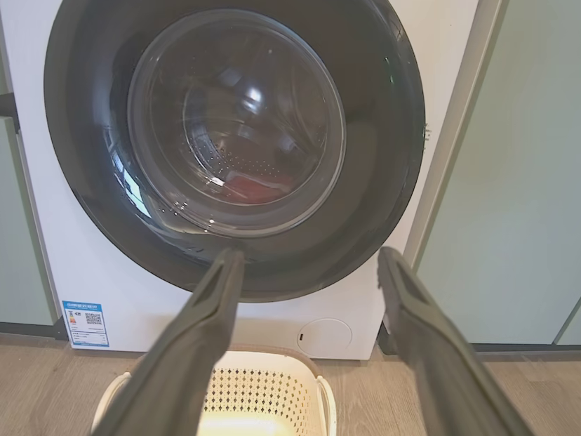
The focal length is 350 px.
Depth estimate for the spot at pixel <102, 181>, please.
527 mm
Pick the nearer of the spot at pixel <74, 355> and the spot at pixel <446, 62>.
the spot at pixel <446, 62>
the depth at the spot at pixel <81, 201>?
527 mm
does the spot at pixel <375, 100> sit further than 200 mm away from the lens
yes
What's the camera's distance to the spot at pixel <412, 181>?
452 mm
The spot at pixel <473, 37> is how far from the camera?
461 mm
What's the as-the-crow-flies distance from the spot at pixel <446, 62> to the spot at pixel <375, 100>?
120 mm
